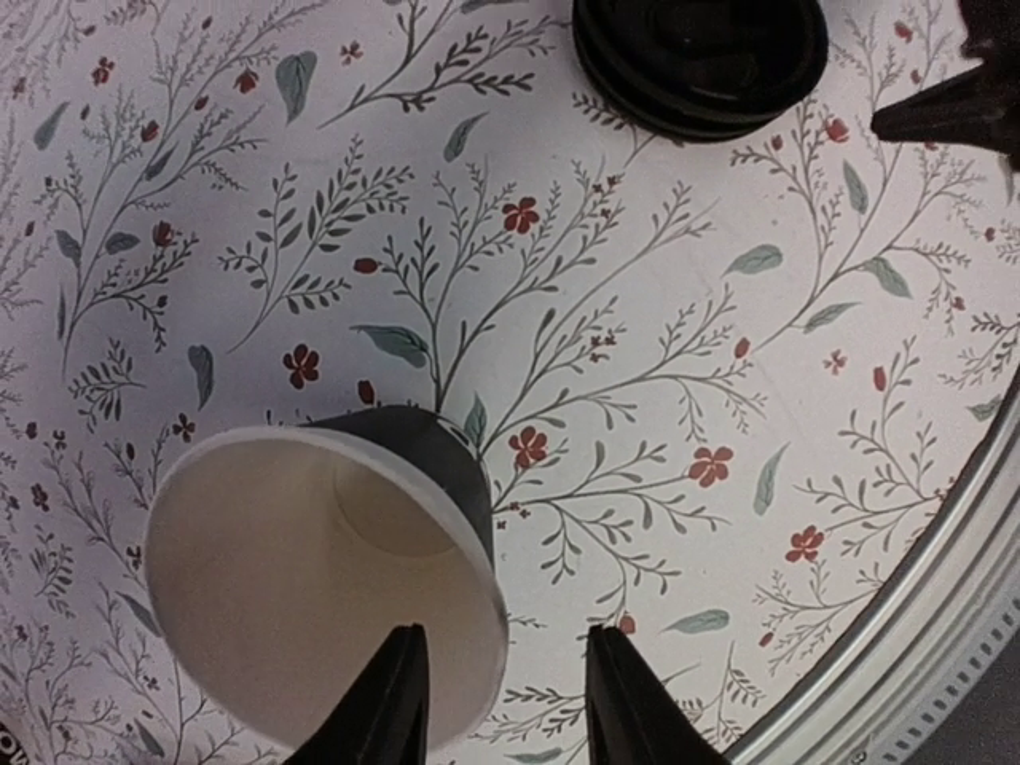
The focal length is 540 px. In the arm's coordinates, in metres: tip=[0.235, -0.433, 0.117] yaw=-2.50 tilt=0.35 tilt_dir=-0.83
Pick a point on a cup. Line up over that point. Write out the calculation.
Cup: at (303, 541)
Where the gripper would land: (519, 477)
Gap right in the picture ≈ -0.074 m
Gap up in the picture ≈ -0.014 m
Picture right, in the arm's axes = (cos(yaw), sin(yaw)) = (cos(-2.50), sin(-2.50)) = (-0.801, -0.598)
Picture up, in the arm's axes = (-sin(yaw), cos(yaw)) = (0.598, -0.801)
Move = gap right × picture right + gap up × picture up = -0.074 × (-0.801, -0.598) + (-0.014) × (0.598, -0.801) = (0.051, 0.055) m
New position = tip + move = (0.235, -0.433) + (0.051, 0.055) = (0.286, -0.378) m
Distance to move = √(0.051² + 0.055²) = 0.075 m
Lined up already (within 0.02 m)? 0.075 ≥ 0.02, so no
